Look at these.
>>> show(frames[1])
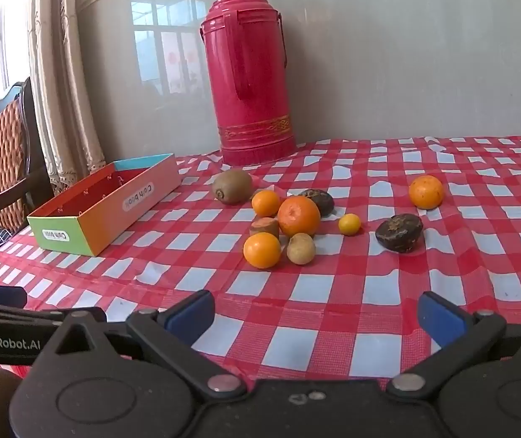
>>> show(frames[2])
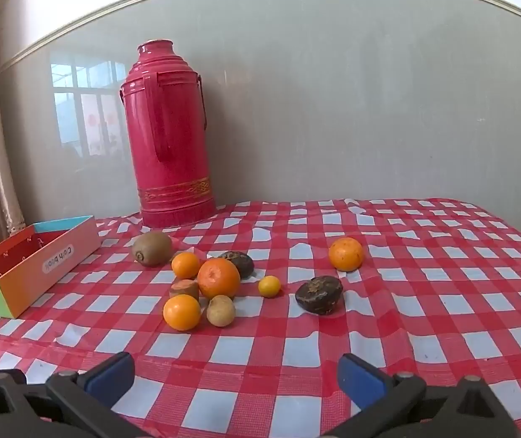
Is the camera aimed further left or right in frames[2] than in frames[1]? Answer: right
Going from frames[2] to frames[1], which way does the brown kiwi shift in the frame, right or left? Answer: right
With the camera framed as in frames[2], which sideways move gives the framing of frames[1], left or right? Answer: left
